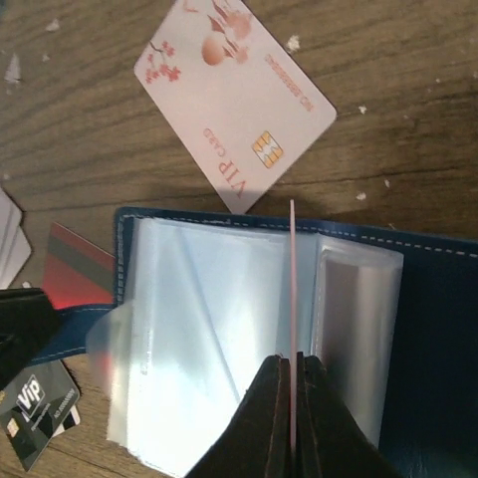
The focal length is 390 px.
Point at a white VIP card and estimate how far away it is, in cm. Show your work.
Location: (232, 100)
Endpoints: (177, 135), (280, 46)
Apparent size = √((280 − 177)² + (135 − 46)²) = 136 px
True size ≈ 5.4 cm
Distance = focal length × true size ÷ apparent size = 390 × 5.4 ÷ 136 = 15.5 cm
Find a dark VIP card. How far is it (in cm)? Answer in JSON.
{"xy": [38, 418], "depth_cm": 22.6}
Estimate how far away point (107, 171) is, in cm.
18.3
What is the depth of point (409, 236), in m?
0.114
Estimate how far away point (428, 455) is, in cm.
11.3
